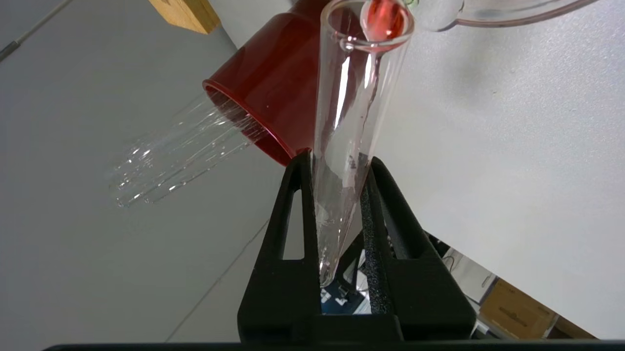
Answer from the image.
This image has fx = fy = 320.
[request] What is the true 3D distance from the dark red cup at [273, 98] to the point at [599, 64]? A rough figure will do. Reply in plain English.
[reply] The distance from the dark red cup at [273, 98] to the point at [599, 64] is 14 cm.
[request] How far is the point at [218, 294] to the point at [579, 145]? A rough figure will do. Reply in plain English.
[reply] The Euclidean distance from the point at [218, 294] to the point at [579, 145] measures 58 cm.
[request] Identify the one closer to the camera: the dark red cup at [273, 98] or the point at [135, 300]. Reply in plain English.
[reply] Of the dark red cup at [273, 98] and the point at [135, 300], the one in front from the camera's view is the dark red cup at [273, 98].
